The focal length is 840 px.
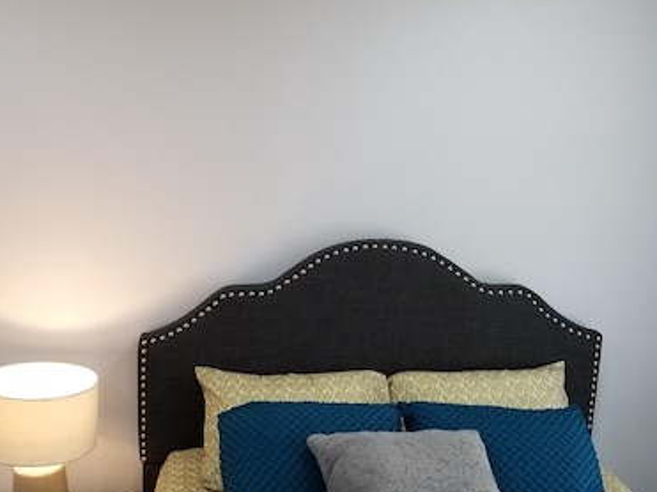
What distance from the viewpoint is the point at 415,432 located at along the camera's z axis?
223 centimetres

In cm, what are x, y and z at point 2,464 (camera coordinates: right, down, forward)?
(-96, 64, 241)

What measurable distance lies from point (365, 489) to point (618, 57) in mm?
1598

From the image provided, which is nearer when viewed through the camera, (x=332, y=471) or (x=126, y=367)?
(x=332, y=471)

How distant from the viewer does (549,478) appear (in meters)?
2.26

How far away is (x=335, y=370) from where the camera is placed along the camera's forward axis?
268cm

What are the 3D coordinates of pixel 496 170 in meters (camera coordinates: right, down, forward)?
(0.54, -0.24, 2.72)

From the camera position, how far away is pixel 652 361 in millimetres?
2906

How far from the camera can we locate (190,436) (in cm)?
264

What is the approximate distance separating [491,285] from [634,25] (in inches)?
36.3

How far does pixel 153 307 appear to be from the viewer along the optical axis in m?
2.64

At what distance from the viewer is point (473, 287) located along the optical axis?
2702mm

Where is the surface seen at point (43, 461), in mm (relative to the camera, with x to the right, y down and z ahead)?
(-766, 577, 2203)

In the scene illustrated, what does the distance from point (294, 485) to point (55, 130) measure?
1270 mm

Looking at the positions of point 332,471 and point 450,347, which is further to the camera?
point 450,347

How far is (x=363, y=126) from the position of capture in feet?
8.68

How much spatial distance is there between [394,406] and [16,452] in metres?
1.05

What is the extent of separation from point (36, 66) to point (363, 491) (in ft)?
5.08

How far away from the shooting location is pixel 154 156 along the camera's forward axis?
8.45 feet

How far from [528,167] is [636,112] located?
39cm
